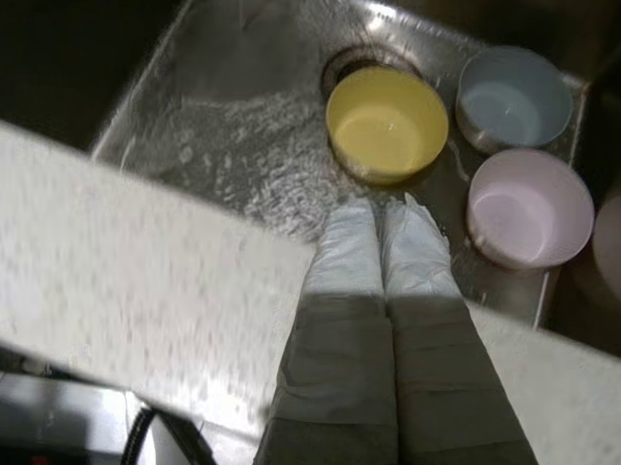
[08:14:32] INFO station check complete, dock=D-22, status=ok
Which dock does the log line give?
The log line gives the dock as D-22.
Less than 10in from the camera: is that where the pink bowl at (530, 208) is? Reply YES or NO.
NO.
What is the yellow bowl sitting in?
A metal sink
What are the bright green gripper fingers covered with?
The fingers are whitish, not green.
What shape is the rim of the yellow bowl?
The rim of the yellow bowl is round.
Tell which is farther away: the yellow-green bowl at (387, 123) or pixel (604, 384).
yellow-green bowl at (387, 123)
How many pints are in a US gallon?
There are 8 pints in a US gallon.
